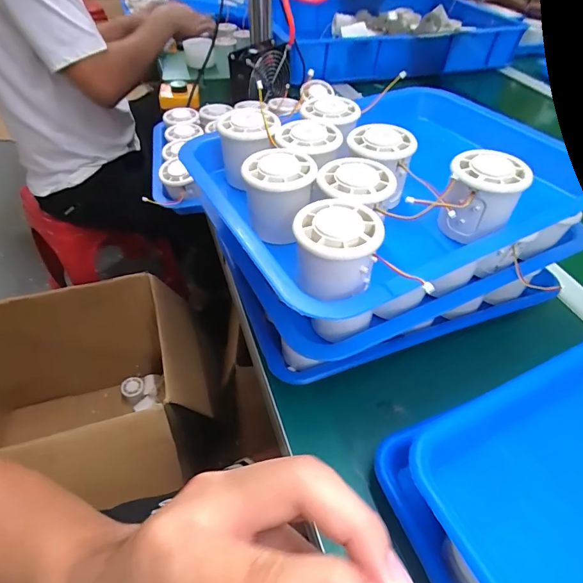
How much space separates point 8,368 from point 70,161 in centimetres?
50.8

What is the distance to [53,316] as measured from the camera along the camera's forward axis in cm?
90.0

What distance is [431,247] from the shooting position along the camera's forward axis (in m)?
0.326

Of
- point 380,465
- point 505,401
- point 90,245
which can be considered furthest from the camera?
point 90,245

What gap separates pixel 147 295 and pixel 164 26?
0.622 meters

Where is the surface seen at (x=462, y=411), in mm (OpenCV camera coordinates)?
(114, 80, 263)

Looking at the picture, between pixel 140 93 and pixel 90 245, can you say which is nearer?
pixel 90 245

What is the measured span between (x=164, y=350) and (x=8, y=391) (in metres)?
0.380

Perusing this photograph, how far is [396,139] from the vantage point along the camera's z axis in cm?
32.6

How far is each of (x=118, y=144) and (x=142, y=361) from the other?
56.6cm

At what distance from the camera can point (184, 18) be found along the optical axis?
2.830 feet

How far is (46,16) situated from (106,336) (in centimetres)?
66.3

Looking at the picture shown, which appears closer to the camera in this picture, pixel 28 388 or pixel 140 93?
pixel 28 388

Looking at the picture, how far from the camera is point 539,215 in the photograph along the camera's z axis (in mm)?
314

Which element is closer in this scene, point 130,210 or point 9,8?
point 9,8

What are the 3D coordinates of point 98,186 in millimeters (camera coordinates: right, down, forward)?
(-438, -239, 892)

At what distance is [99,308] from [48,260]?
0.419 metres

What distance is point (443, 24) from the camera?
3.499 ft

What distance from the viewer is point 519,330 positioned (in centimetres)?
43.7

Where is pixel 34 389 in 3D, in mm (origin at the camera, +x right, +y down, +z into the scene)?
(-669, 256, 1025)

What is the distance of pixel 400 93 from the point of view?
48.4cm

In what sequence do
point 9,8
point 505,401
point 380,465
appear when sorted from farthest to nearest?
point 9,8 → point 380,465 → point 505,401

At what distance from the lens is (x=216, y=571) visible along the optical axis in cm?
12.5
